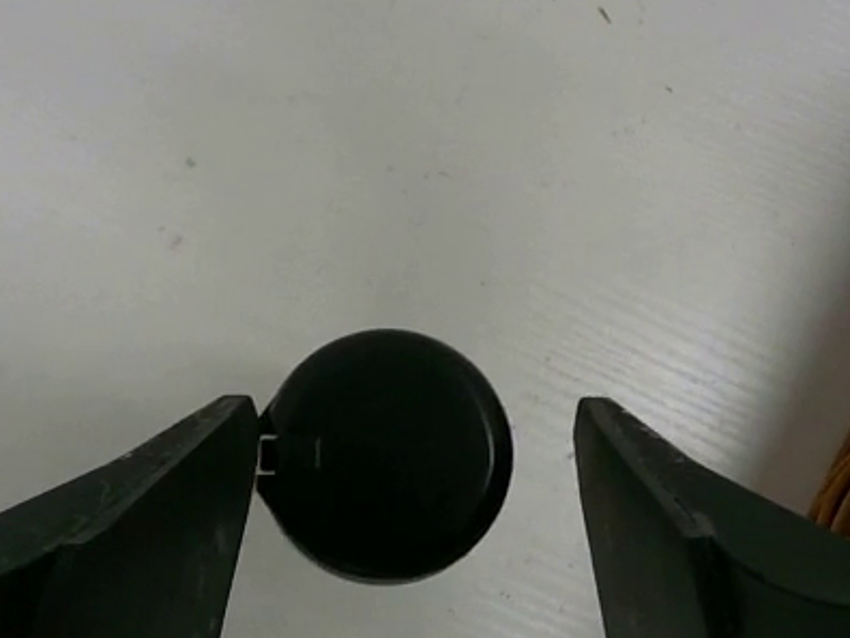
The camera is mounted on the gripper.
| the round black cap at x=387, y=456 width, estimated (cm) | 4 |
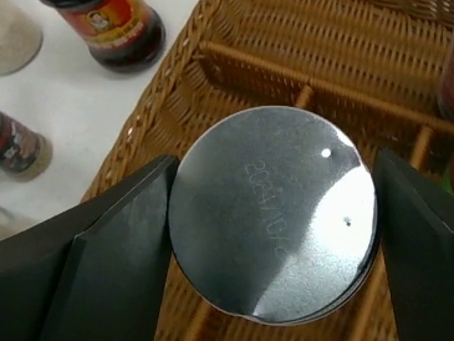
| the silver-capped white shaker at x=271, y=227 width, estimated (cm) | 5 |
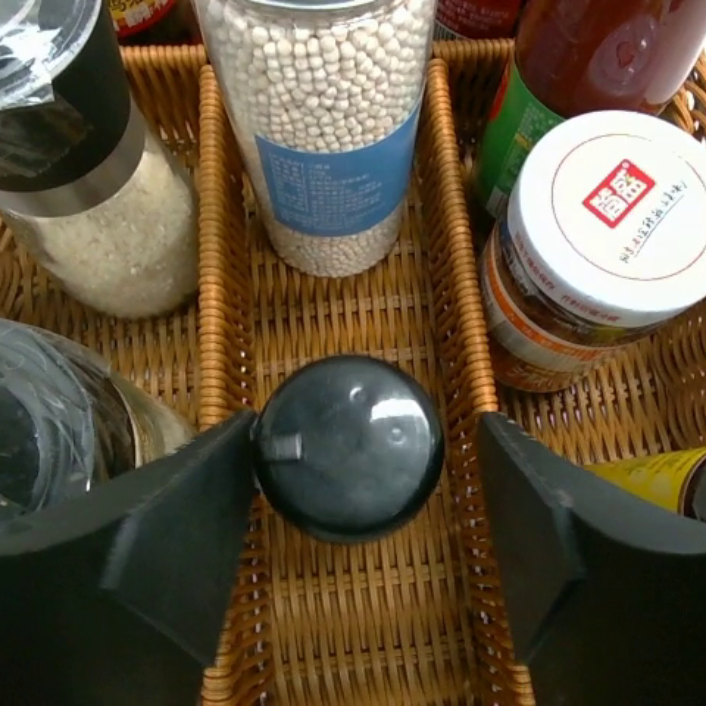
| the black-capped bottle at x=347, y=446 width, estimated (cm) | 4 |
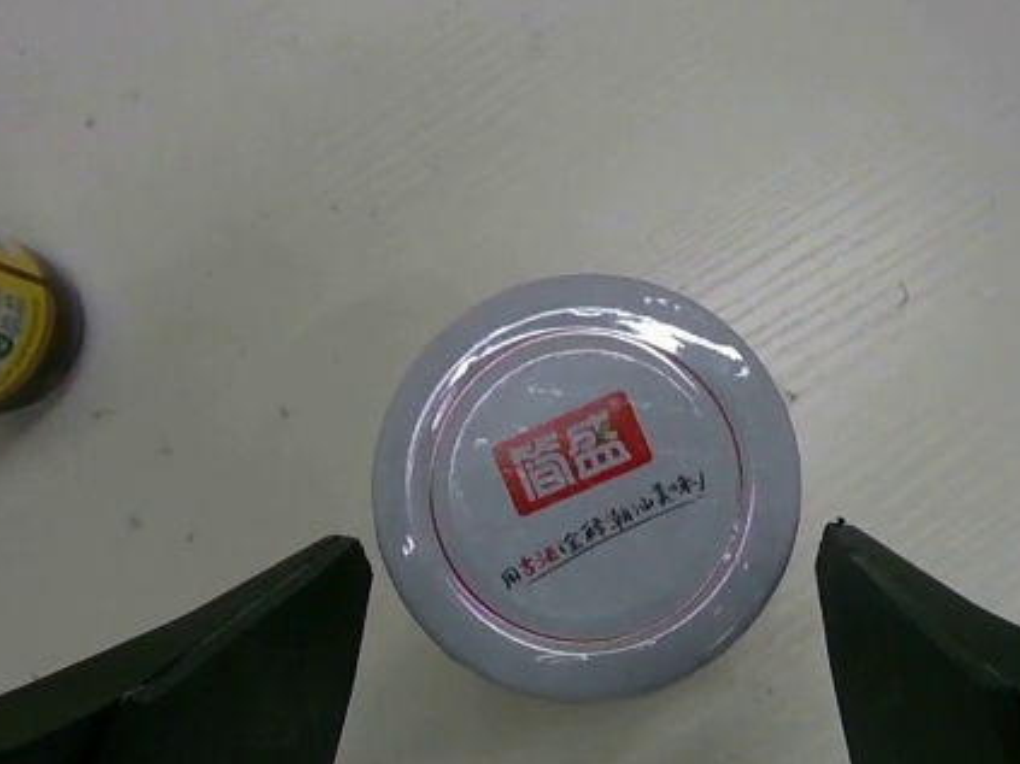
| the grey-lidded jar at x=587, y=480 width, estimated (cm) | 6 |
